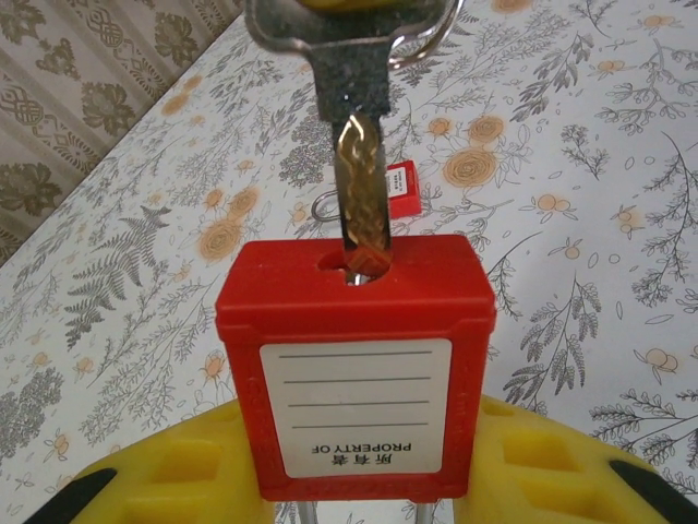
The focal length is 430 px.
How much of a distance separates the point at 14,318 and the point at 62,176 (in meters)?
0.21

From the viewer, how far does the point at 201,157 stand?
457 mm

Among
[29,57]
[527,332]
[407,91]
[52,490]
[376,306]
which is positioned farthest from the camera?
[29,57]

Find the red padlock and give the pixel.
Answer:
[354, 328]

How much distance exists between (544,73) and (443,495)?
0.37m

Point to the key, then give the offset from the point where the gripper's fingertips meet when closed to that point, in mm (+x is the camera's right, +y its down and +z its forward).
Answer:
[363,207], offset (0, -42, -34)

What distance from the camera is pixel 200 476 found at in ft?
0.23

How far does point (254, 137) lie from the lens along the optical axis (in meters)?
0.44

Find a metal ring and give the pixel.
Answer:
(431, 44)

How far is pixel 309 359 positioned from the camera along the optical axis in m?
0.06

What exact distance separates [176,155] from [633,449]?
48.1 centimetres

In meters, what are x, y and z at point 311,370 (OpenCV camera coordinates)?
(-0.006, 0.015, 0.061)

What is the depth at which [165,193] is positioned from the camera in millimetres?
445

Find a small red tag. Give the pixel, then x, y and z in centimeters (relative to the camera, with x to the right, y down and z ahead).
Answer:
(404,188), at (3.7, -5.4, 30.9)

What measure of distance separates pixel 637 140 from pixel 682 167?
0.113ft

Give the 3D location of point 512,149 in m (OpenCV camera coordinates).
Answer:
(0.120, -0.086, 0.320)

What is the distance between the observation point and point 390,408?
0.208ft

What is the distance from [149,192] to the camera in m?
0.46

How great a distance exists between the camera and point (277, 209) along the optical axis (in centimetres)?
37.3

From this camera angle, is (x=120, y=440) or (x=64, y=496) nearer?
(x=64, y=496)

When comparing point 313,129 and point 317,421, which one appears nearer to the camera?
point 317,421
